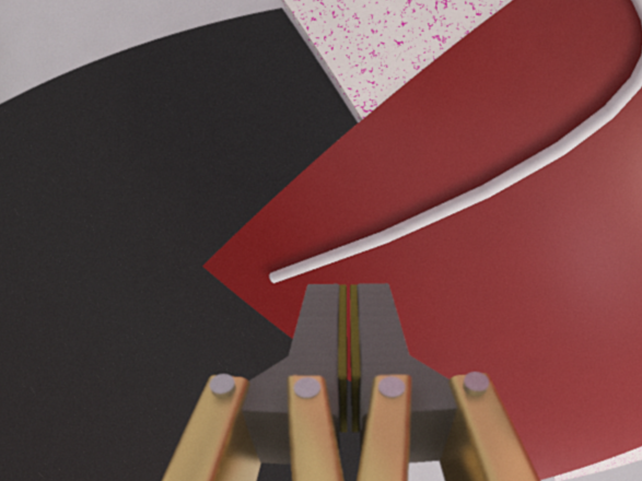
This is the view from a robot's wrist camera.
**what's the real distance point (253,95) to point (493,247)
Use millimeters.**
564 millimeters

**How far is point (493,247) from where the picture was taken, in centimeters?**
19.6 centimeters

